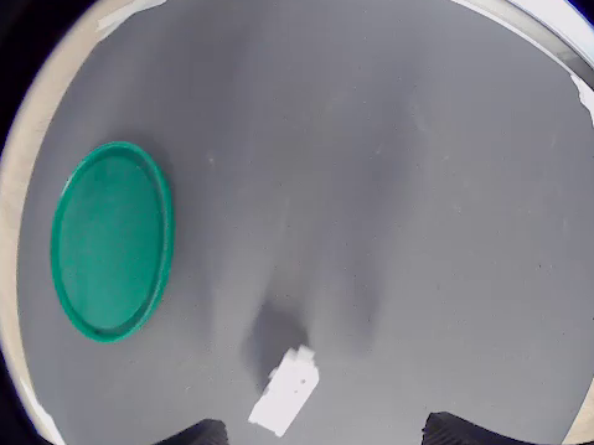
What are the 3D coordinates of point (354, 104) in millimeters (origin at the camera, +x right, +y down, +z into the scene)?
(21, -46, 128)

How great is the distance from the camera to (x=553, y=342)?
11.0 centimetres

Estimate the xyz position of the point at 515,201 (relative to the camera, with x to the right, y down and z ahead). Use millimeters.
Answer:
(89, -11, 120)

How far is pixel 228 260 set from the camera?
122 millimetres

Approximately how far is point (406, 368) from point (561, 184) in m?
0.11

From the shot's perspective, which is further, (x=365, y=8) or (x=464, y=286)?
(x=365, y=8)

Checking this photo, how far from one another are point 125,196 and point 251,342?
0.257ft

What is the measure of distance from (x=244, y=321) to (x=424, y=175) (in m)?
0.08

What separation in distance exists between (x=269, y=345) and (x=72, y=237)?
110 millimetres

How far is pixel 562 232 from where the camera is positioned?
11.7 cm

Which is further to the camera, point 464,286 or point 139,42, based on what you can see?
point 139,42

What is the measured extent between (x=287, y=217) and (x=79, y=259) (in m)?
0.10

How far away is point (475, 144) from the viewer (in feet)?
0.41

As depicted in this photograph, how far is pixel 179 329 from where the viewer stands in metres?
0.12

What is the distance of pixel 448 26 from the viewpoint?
135 mm

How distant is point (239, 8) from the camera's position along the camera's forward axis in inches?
5.56

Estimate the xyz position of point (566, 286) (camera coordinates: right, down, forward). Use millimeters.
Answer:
(123, 27, 113)

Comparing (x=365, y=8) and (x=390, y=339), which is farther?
(x=365, y=8)

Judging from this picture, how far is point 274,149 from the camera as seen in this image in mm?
127

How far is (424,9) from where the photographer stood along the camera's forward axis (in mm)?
137

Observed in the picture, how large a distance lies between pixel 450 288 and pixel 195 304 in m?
0.09
